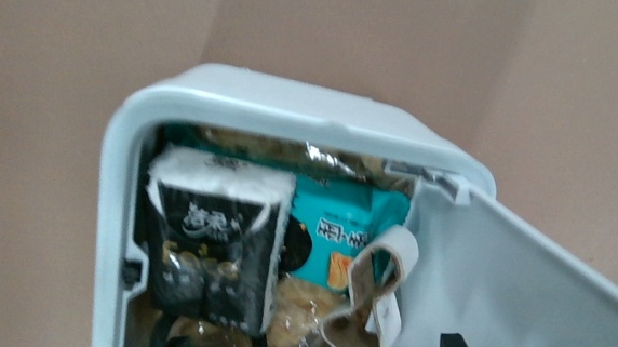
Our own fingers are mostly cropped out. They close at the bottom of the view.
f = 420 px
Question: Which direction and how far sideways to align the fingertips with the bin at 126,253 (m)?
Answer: 0.073 m left

